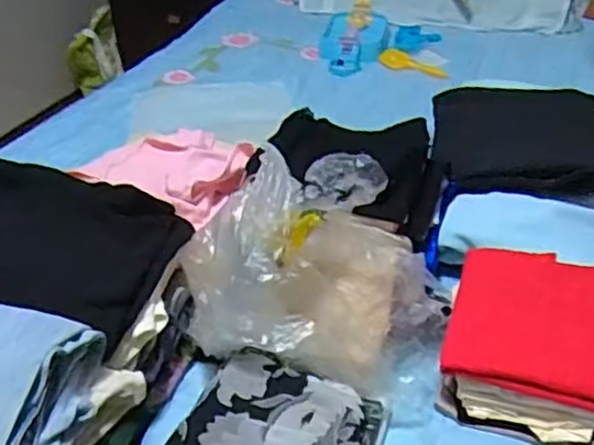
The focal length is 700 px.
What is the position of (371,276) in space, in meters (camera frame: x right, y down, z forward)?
(0.078, 0.057, 0.738)

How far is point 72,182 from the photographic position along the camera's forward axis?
738mm

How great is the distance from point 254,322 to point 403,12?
119.4 cm

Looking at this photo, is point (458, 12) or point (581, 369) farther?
point (458, 12)

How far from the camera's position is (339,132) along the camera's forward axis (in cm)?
95.8

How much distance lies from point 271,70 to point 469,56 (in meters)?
0.444

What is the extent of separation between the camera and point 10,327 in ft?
1.879

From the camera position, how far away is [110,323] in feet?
2.169

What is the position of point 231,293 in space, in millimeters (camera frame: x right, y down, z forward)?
(-63, 68, 668)

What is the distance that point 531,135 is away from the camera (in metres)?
1.012

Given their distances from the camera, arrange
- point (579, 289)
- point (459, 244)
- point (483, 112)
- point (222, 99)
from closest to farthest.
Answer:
1. point (579, 289)
2. point (459, 244)
3. point (483, 112)
4. point (222, 99)

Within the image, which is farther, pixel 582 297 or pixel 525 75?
pixel 525 75

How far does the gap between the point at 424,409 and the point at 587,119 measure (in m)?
0.557

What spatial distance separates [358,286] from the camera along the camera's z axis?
0.734m

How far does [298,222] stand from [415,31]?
1080 mm

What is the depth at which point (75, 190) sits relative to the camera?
732 mm

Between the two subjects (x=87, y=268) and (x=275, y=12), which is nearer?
(x=87, y=268)

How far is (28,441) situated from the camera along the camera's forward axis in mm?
522

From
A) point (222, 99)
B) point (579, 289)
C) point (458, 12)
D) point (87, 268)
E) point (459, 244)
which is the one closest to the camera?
point (87, 268)

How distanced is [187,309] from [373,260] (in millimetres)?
211

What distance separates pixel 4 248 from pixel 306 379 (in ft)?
1.040

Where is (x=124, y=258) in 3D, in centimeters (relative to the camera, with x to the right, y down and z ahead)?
(-17.6, 3.7, 71.5)

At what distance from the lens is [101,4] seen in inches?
92.60
